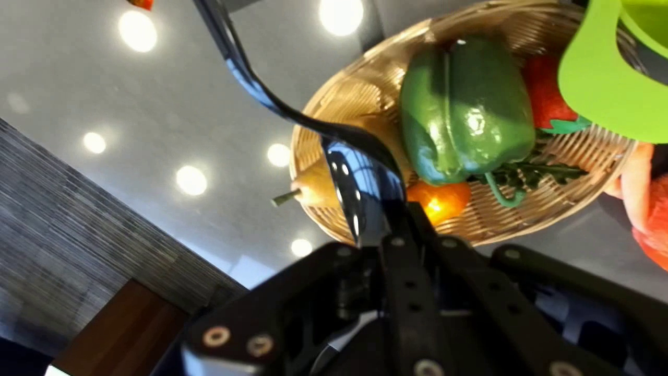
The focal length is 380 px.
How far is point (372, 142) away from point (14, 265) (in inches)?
111.67

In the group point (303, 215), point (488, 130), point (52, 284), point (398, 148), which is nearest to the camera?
point (488, 130)

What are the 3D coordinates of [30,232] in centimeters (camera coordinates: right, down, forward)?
(-160.5, 23.0, 201.9)

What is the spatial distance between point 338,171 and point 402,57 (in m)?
0.11

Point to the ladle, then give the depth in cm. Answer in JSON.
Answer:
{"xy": [360, 182], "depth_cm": 16.4}

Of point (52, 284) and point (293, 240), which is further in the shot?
point (52, 284)

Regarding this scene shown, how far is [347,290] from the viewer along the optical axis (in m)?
0.12

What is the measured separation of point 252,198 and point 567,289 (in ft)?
1.07

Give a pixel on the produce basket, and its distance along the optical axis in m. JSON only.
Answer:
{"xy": [501, 222], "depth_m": 0.291}

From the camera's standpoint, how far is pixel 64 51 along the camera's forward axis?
0.35 m

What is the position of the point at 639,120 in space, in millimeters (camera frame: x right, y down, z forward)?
(157, -35, 198)

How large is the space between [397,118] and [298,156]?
81mm

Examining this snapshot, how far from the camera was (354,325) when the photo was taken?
124 millimetres

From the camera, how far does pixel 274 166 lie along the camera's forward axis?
368 millimetres

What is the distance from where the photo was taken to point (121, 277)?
203.3cm

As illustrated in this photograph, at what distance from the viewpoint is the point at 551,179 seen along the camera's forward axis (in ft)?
0.88

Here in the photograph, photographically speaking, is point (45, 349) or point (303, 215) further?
point (45, 349)

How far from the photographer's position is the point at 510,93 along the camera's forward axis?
0.688 feet

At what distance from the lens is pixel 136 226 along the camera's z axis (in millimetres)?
1775
